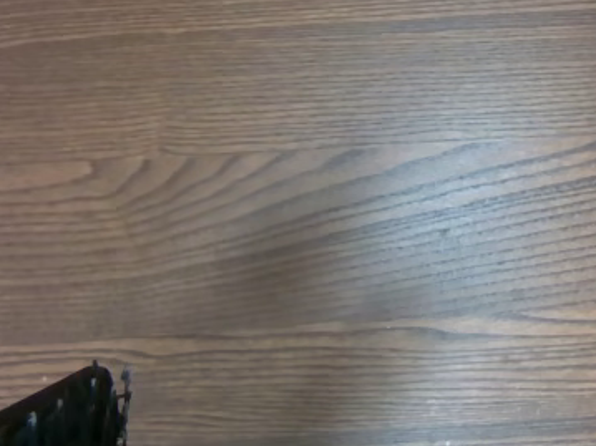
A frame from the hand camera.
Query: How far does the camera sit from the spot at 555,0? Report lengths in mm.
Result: Approximately 359 millimeters
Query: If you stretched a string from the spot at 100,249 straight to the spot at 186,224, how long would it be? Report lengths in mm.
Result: Approximately 61 millimeters
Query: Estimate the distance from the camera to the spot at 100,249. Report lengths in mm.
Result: Approximately 392 millimeters
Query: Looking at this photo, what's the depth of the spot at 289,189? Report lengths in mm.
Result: Approximately 377 millimeters
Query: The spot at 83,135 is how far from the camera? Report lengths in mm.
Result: Approximately 399 millimeters
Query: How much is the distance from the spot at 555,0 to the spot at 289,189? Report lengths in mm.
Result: Approximately 234 millimeters
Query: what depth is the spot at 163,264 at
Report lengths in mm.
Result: Approximately 386 millimeters
